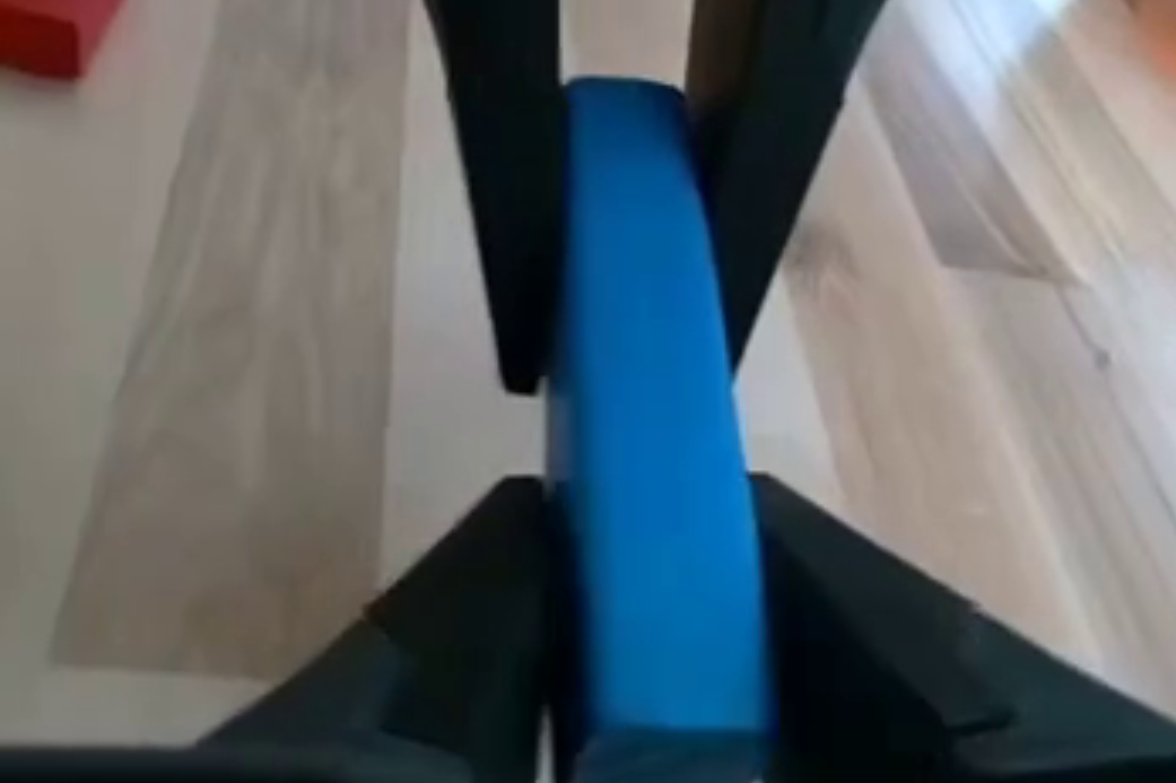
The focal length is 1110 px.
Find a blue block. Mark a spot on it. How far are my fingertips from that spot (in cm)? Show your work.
Where the fingertips would meet: pixel (633, 525), depth: about 10.9 cm
Blue block: pixel (662, 706), depth: about 7.8 cm
Ahead = object depth - fingertip depth = 7.8 - 10.9 = -3.1 cm
Right of the fingertips: about -0.1 cm
Down from the fingertips: about 0.8 cm
Distance = sqrt(ahead^2 + right^2 + down^2) = sqrt((-3.1)^2 + (-0.1)^2 + 0.8^2) = 3.2 cm
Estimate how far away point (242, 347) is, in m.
0.198
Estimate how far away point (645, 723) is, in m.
0.078
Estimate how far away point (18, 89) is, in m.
0.231
